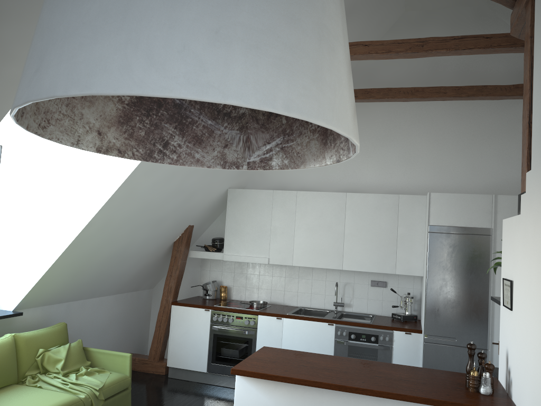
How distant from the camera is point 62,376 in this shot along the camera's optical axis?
4035 mm

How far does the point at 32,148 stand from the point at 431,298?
166 inches

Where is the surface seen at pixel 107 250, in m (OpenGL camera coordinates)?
(-1.66, -0.49, -4.78)

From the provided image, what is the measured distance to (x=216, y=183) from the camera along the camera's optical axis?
5571 millimetres

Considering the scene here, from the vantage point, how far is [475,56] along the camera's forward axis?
18.7 feet

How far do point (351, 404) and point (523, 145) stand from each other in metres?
1.90

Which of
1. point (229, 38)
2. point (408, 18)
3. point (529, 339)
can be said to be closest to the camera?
point (229, 38)

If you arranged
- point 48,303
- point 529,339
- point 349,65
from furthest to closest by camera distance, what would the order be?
point 48,303
point 529,339
point 349,65

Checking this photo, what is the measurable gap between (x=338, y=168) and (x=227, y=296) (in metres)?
2.25

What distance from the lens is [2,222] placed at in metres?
4.37

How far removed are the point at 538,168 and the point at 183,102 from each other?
1948 mm

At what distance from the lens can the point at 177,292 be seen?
595 centimetres

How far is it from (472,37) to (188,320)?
425cm

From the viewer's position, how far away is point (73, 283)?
4.76 meters

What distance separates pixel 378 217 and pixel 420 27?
2522 millimetres

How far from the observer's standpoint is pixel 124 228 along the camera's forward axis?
15.4ft

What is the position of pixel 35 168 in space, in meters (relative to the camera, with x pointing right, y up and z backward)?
(-2.18, 0.32, -4.35)

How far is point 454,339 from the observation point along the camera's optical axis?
477 centimetres

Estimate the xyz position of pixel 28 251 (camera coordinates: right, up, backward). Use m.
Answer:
(-2.21, -0.44, -4.28)

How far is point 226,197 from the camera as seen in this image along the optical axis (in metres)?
6.14

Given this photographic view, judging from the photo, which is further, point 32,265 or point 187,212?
point 187,212

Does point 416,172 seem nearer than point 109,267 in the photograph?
No

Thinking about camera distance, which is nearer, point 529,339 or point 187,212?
point 529,339
